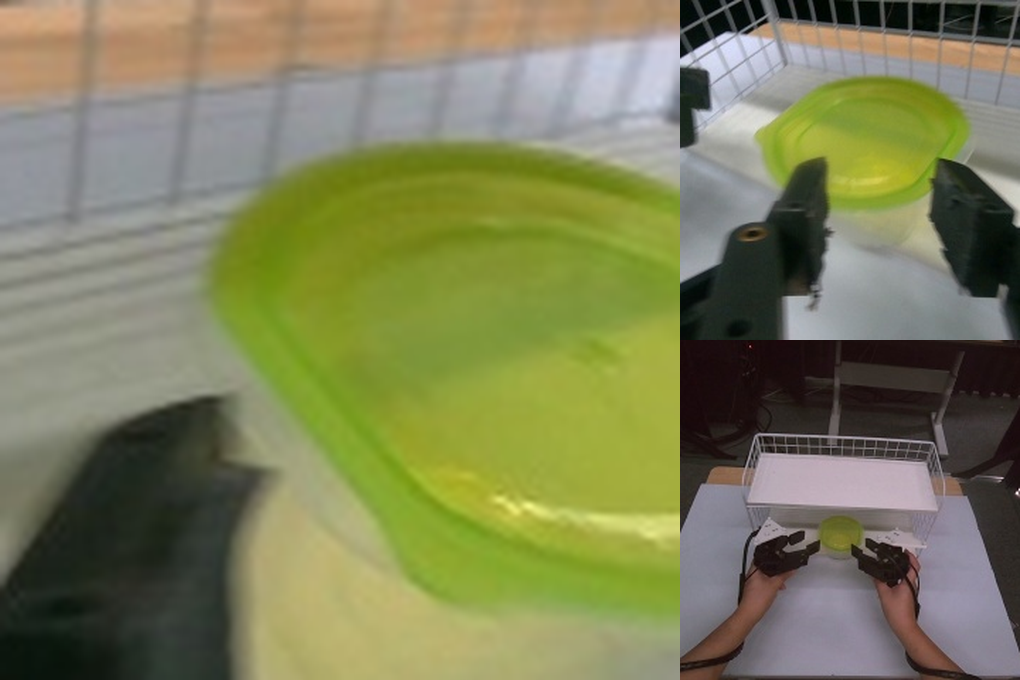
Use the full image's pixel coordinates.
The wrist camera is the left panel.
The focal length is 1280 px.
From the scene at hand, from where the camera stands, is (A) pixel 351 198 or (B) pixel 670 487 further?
(A) pixel 351 198

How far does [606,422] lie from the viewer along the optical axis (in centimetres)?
17.5

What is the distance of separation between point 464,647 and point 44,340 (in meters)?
0.101

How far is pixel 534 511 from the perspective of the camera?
15.8cm

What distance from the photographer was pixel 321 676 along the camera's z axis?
201 mm

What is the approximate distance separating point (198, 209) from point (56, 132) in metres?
0.040

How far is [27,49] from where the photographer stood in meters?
0.403

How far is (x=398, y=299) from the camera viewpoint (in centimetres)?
18.5

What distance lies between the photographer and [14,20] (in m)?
0.422

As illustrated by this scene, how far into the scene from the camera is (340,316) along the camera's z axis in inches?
6.98

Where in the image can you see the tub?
(547,422)

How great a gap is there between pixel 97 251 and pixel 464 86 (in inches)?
6.76

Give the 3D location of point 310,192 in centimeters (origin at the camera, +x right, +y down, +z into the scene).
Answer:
(-0.4, -2.1, 18.8)

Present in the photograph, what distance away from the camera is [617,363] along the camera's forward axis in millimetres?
187

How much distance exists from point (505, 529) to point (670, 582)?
0.78 inches

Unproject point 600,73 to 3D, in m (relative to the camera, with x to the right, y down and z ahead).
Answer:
(0.086, -0.087, 0.426)
